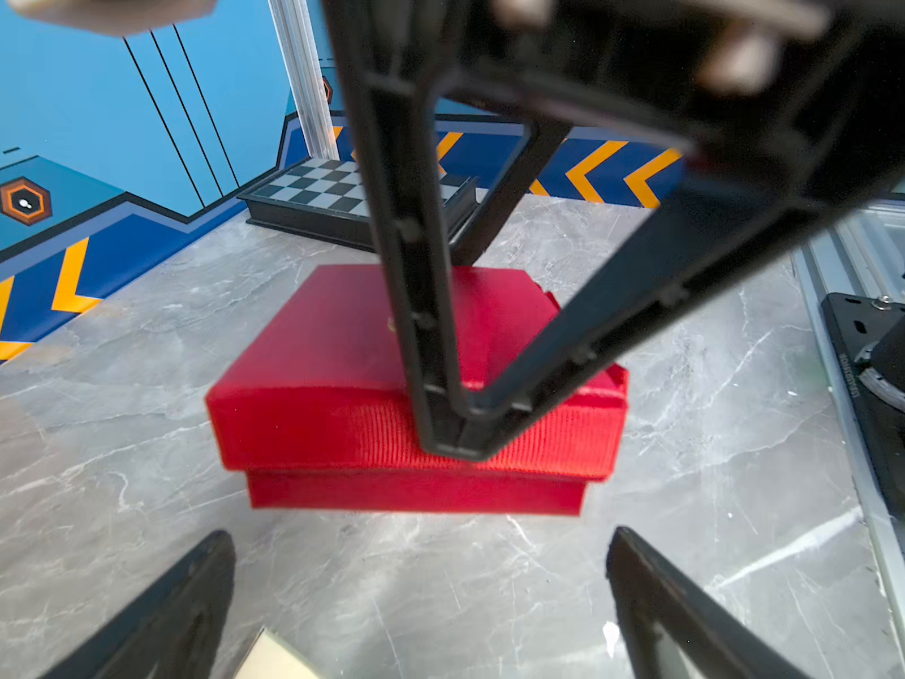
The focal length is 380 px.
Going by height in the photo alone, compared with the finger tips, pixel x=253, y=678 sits lower.
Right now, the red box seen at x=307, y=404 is 5cm from the gripper tips.
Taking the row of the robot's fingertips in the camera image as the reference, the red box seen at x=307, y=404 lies above it.
